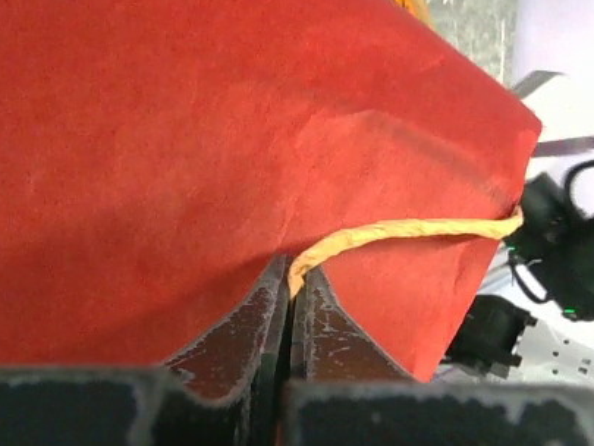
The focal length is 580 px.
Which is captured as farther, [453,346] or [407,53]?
[453,346]

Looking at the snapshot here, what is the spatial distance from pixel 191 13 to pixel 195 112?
0.04 m

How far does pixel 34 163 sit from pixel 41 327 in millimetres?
52

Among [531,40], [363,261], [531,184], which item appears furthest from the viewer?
[531,40]

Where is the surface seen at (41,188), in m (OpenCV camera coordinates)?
(-0.082, -0.011, 0.187)

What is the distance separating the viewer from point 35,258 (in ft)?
0.61

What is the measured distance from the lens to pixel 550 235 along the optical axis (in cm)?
38.2

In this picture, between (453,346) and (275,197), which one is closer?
(275,197)

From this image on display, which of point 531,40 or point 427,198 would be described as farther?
point 531,40

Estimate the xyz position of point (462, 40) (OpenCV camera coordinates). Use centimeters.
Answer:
(21.0, -23.1, 70.7)

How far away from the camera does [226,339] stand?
0.332 feet

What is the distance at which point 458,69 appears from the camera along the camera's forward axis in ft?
0.68

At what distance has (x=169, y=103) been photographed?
0.20 metres

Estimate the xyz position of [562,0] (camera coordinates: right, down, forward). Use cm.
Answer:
(38.4, -32.1, 79.7)

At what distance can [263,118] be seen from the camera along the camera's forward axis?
0.645 ft

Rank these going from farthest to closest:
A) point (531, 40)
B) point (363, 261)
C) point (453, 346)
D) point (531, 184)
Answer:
point (531, 40) > point (453, 346) > point (531, 184) > point (363, 261)

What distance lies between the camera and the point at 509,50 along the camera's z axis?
0.80 m

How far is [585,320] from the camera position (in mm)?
390

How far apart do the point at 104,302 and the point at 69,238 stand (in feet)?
0.08

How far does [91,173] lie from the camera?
0.19 m

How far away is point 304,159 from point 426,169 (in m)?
0.04

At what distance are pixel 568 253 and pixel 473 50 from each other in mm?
444

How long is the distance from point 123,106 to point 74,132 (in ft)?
0.06
